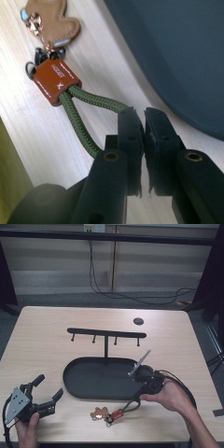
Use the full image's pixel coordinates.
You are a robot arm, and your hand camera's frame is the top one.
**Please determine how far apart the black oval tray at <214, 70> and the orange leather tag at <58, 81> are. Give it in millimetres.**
112 millimetres.

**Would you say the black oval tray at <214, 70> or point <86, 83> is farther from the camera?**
Point <86, 83>.

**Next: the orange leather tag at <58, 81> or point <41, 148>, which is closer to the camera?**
The orange leather tag at <58, 81>.

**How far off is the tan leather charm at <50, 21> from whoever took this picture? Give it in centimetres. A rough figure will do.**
17 centimetres.

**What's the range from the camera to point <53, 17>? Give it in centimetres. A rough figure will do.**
17 centimetres.

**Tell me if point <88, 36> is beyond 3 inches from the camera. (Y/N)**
Y.

